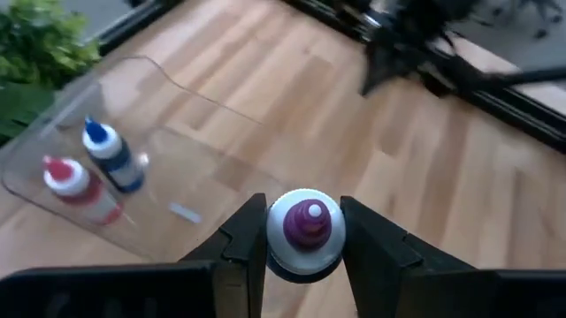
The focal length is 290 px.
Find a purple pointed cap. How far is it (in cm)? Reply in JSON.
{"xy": [307, 222], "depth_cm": 8.2}
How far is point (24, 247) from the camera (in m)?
0.29
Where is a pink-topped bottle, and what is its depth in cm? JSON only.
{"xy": [73, 182], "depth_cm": 23.3}
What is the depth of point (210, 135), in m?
0.39
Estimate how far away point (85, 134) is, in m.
0.25
